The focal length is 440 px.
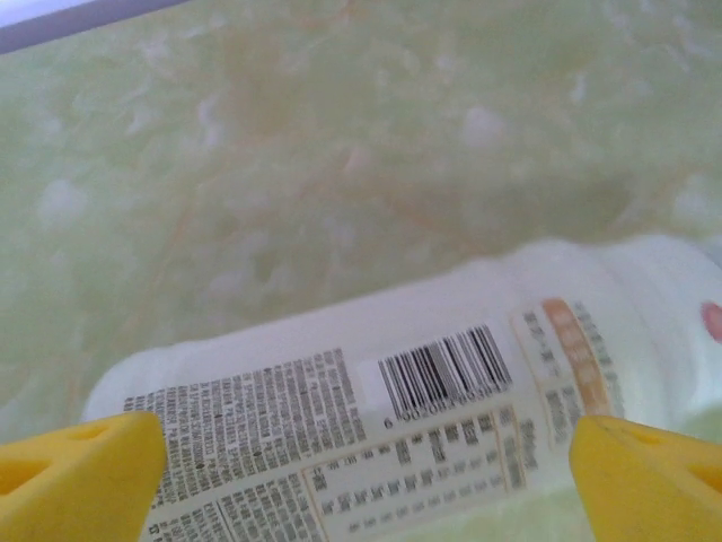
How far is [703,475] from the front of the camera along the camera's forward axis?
0.217ft

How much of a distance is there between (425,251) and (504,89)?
87 millimetres

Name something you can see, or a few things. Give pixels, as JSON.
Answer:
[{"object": "white bottle", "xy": [451, 340]}]

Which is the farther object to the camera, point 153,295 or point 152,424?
point 153,295

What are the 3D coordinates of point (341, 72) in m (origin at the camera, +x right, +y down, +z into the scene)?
(-0.009, -0.091, 0.204)

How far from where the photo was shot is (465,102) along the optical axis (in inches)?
7.83

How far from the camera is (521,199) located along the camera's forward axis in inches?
7.31

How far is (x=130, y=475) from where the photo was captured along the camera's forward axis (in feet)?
0.275

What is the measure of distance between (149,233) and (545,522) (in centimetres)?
18.5

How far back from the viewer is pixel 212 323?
0.171m

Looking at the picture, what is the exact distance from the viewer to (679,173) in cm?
18.9

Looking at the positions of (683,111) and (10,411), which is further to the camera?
(683,111)

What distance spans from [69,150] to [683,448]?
233 mm

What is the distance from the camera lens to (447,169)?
190mm

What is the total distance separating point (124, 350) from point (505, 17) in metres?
0.226

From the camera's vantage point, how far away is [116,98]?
20.1cm

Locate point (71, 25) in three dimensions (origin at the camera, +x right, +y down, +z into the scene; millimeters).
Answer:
(-142, -120, 216)
